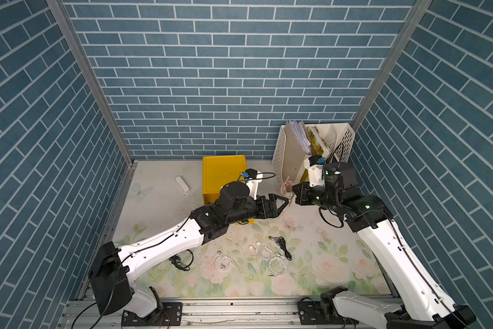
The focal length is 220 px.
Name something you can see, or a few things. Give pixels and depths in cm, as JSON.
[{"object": "small black wired earphones", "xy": [280, 241], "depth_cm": 92.2}, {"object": "white earphones left coil", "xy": [222, 262], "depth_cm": 86.6}, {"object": "white earphones right coil", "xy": [277, 265], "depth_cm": 85.8}, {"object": "small white rectangular device", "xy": [184, 186], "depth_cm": 108.3}]
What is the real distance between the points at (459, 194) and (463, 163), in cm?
8.7
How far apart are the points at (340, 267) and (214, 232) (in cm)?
63.2
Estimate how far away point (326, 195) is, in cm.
56.4
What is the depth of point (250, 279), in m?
0.83
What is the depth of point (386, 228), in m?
0.45
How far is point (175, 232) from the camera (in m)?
0.49
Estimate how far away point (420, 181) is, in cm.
73.0
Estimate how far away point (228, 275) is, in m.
0.84
